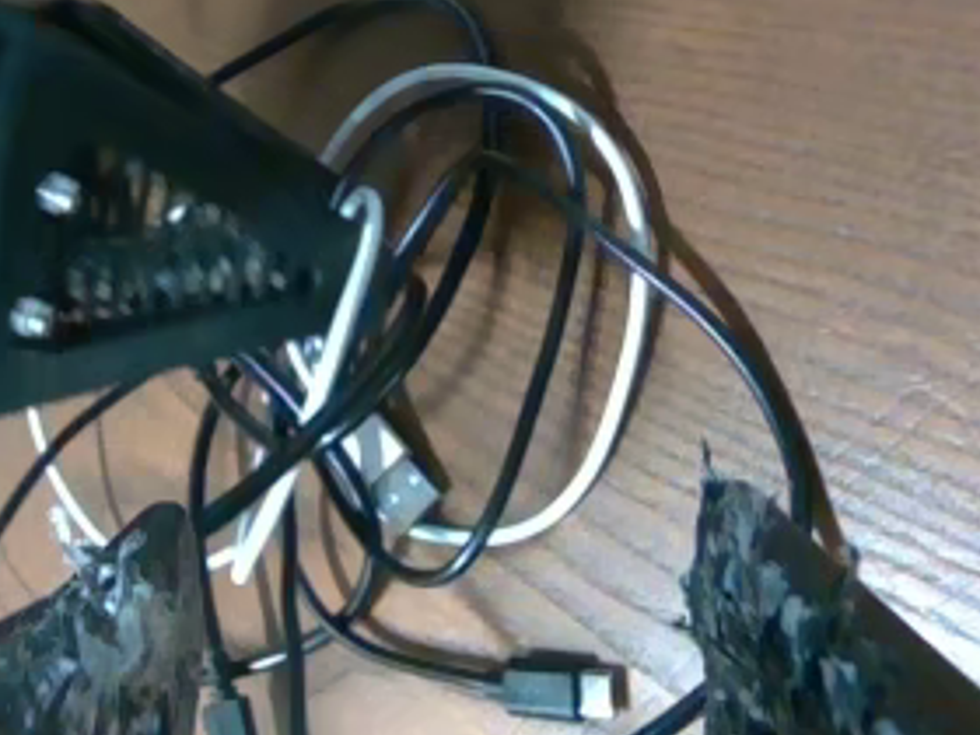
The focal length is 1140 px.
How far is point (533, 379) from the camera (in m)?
0.223
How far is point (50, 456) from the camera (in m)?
0.348
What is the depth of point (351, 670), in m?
0.250
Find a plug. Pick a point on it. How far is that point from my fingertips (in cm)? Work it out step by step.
Where the fingertips would meet: pixel (414, 623), depth ≈ 9.5 cm
Plug: pixel (561, 687), depth ≈ 20.8 cm
Forward = object depth - fingertip depth = 20.8 - 9.5 = 11.3 cm
Right of the fingertips ≈ 2.7 cm
Down from the fingertips ≈ 5.4 cm
Total distance = sqrt(forward^2 + right^2 + down^2) = sqrt(11.3^2 + 2.7^2 + 5.4^2) = 12.8 cm
